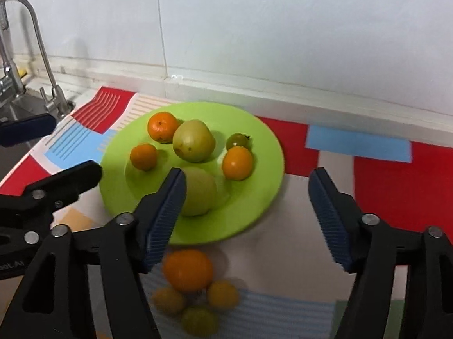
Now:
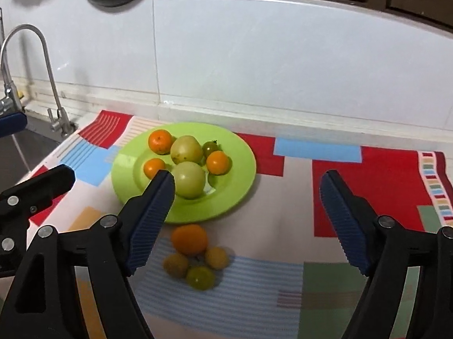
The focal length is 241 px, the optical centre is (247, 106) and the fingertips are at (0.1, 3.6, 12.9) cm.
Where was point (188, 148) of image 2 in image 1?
[194, 136]
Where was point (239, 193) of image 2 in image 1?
[262, 202]
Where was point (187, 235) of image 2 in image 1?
[184, 266]
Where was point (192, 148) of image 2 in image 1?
[199, 135]
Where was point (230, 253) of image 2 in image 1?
[241, 287]
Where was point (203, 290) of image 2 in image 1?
[203, 336]
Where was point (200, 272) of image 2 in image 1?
[198, 319]
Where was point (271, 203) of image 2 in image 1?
[299, 216]
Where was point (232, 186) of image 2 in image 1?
[254, 192]
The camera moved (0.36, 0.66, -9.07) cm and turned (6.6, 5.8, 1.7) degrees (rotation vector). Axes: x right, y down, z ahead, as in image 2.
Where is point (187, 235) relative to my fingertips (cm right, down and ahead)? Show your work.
Match in image 1: (184, 266)
Lens distortion: too large to triangulate
Depth by eye ≈ 22.0 cm
Right of the camera ≈ -6.3 cm
Down from the camera ≈ 13.5 cm
Offset = (right, down, depth) - fingertips = (-6.3, 13.5, 22.0) - (0.1, 3.6, 12.9) = (-6.4, 9.9, 9.1) cm
Between the fingers? no
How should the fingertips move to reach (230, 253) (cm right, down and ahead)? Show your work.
Match in image 1: (241, 287)
Lens distortion: too large to triangulate
Depth by eye ≈ 23.7 cm
Right of the camera ≈ -2.0 cm
Down from the camera ≈ 16.8 cm
Offset = (right, down, depth) - fingertips = (-2.0, 16.8, 23.7) - (0.1, 3.6, 12.9) = (-2.1, 13.2, 10.8) cm
Between the fingers? no
